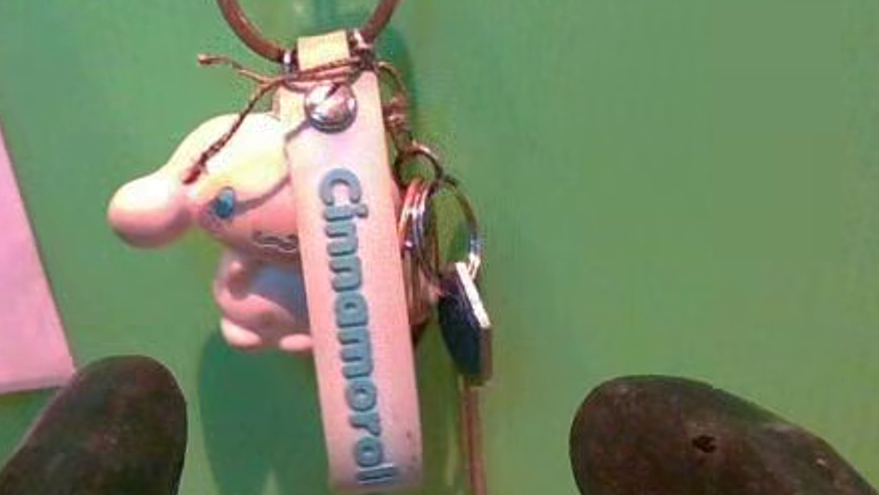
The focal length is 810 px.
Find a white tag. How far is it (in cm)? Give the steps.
Pixel: (343, 185)
Edge pixels: (335, 133), (384, 489)
Apparent span = √((384 − 335)² + (489 − 133)²) = 359 px
True span ≈ 4.6 cm
Distance = focal length × true span / apparent span = 810 × 4.6 / 359 = 10.4 cm
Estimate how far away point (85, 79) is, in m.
0.13
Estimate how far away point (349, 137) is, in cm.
10.3
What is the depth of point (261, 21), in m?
0.12
